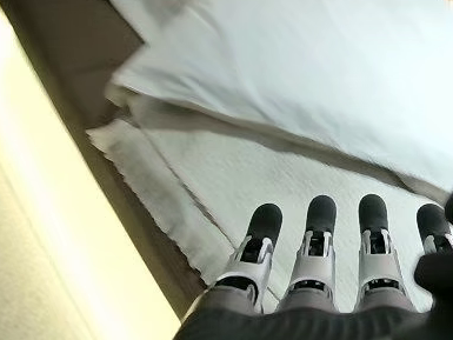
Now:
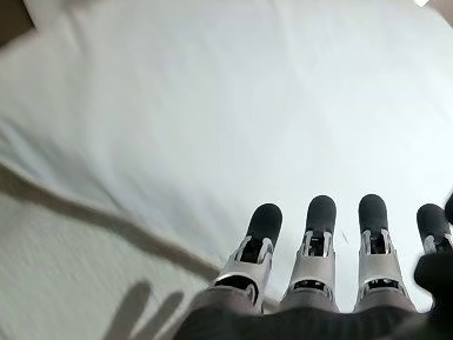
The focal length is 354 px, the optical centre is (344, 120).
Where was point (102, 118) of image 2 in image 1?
[241, 68]
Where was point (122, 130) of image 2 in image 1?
[255, 73]
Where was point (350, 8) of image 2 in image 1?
out of view
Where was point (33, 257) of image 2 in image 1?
[211, 158]
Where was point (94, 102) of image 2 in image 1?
[232, 59]
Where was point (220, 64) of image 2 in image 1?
[295, 29]
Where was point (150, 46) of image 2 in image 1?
[250, 21]
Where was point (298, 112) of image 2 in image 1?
[350, 55]
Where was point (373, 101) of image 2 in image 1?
[393, 47]
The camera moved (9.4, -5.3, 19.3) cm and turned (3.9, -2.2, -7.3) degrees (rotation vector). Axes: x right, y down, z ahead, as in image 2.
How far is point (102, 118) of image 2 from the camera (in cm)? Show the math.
Match in image 1: (241, 68)
Lens distortion: small
Without the rotation = (241, 68) rotated by (-3.9, 2.2, 7.3) degrees = (262, 81)
Shift in x = 262 - 102 = 160 px
Pixels from centre = 262 - 344 = -82 px
Depth = (focal length * move right - pixels from centre * move ahead) / shift = (354 * 9.4 - (-82) * 19.3) / 160 = (3327.6 - (-1582.6)) / 160 = 4910.2 / 160 = 30.7 cm
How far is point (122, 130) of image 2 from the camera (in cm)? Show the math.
Match in image 1: (255, 73)
Lens distortion: small
Without the rotation = (255, 73) rotated by (-3.9, 2.2, 7.3) degrees = (275, 88)
Shift in x = 275 - 122 = 153 px
Pixels from centre = 275 - 344 = -69 px
Depth = (focal length * move right - pixels from centre * move ahead) / shift = (354 * 9.4 - (-69) * 19.3) / 153 = (3327.6 - (-1331.7)) / 153 = 4659.3 / 153 = 30.5 cm
